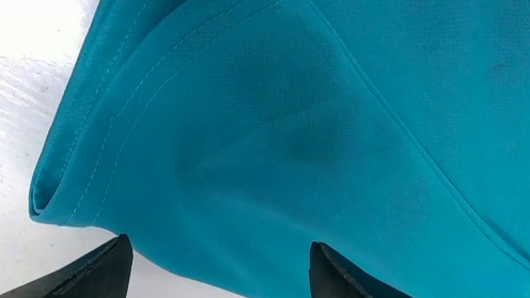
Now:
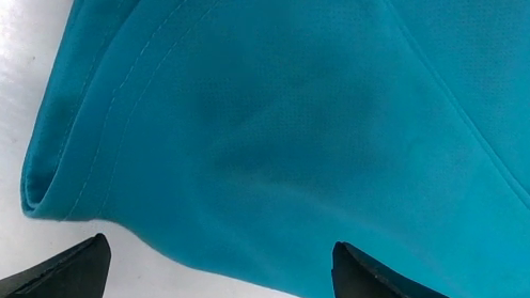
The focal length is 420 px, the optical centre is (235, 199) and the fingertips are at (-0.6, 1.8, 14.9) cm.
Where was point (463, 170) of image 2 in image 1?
[422, 198]
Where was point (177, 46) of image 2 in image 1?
[167, 84]
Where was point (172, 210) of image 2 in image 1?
[160, 222]
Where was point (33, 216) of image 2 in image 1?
[38, 220]
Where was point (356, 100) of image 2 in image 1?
[323, 134]
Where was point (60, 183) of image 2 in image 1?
[62, 192]
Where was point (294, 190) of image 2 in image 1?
[270, 210]
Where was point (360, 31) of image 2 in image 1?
[325, 77]
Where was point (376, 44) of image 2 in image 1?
[339, 88]
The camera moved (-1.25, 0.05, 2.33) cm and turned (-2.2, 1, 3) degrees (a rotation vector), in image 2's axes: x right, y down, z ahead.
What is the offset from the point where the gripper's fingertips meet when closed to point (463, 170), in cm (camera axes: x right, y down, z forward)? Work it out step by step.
In image 1: (422, 198)
Lens distortion: small
Corrected for the turn = (422, 198) rotated by (2.2, -1, -3) degrees = (413, 172)
Disparity in x = 413 - 463 = -50 px
Pixels from centre = 413 - 235 = 178 px
Depth = (focal length * move right - pixels from centre * move ahead) / disparity = (420 * (-1.25) - 178 * 2.33) / (-50) = (-525 - 414.74) / (-50) = -939.74 / (-50) = 18.8 cm
Right of the camera = (x - centre x) * depth / focal length = (463 - 235) * 18.8 / 420 = 10.2 cm
Down from the camera = (y - centre y) * depth / focal length = (170 - 199) * 18.8 / 420 = -1.3 cm
Offset = (right, down, depth) - fingertips = (10.2, -1.3, 18.8) - (-0.6, 1.8, 14.9) = (10.8, -3.1, 3.9) cm
Would the fingertips close on that exact spot? no
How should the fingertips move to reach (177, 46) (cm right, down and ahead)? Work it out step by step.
In image 1: (167, 84)
Lens distortion: small
Corrected for the turn = (167, 84) rotated by (2.2, -1, -3) degrees = (152, 70)
Disparity in x = 152 - 177 = -25 px
Pixels from centre = 152 - 235 = -83 px
Depth = (focal length * move right - pixels from centre * move ahead) / disparity = (420 * (-1.25) - (-83) * 2.33) / (-25) = (-525 - (-193.39)) / (-25) = -331.61 / (-25) = 13.3 cm
Right of the camera = (x - centre x) * depth / focal length = (177 - 235) * 13.3 / 420 = -1.8 cm
Down from the camera = (y - centre y) * depth / focal length = (46 - 199) * 13.3 / 420 = -4.8 cm
Offset = (right, down, depth) - fingertips = (-1.8, -4.8, 13.3) - (-0.6, 1.8, 14.9) = (-1.2, -6.6, -1.6) cm
Would the fingertips close on that exact spot? no
